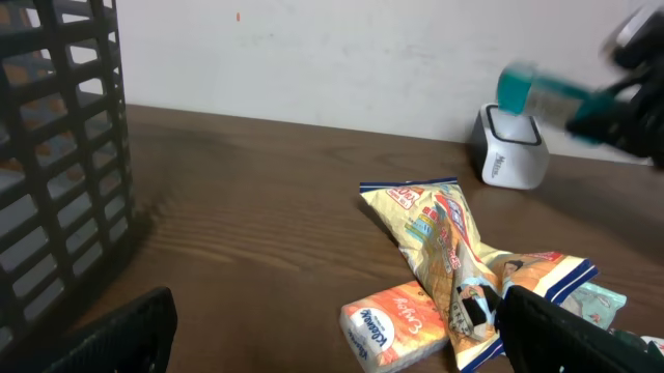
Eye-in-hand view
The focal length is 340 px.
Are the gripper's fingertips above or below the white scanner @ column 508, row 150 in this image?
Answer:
Below.
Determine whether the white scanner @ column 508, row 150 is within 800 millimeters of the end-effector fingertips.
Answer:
Yep.
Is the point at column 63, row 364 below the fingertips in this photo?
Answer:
Yep.
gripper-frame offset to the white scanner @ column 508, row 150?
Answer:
Right: 238 millimeters, down: 84 millimeters and forward: 362 millimeters.
